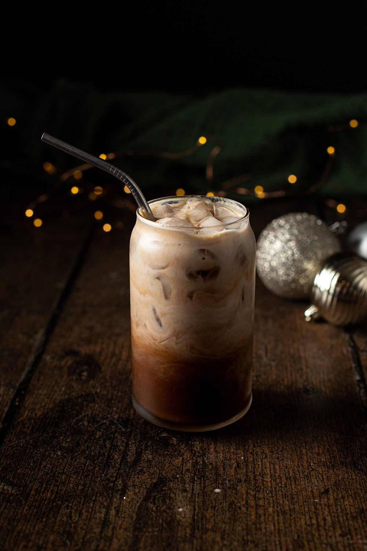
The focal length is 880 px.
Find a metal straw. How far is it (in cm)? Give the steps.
Pixel: (104, 167)
Edge pixels: (44, 132), (156, 219)
Apparent size = sqrt((156 - 44)**2 + (219 - 132)**2) = 142 px
Real size ~ 8.0 cm
Distance = focal length * real size / apparent size = 880 * 8.0 / 142 = 49.6 cm
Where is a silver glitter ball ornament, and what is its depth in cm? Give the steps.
Pixel: (294, 253)
Edge pixels: (271, 290), (316, 216)
Apparent size = sqrt((316 - 271)**2 + (290 - 216)**2) = 87 px
Real size ~ 6.6 cm
Distance = focal length * real size / apparent size = 880 * 6.6 / 87 = 66.8 cm
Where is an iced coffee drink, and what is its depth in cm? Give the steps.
Pixel: (192, 312)
Edge pixels: (191, 429), (194, 196)
Apparent size = sqrt((194 - 191)**2 + (429 - 196)**2) = 233 px
Real size ~ 13.4 cm
Distance = focal length * real size / apparent size = 880 * 13.4 / 233 = 50.6 cm
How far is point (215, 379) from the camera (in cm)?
51.3
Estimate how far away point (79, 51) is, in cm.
99.0
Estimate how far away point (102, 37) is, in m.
0.977
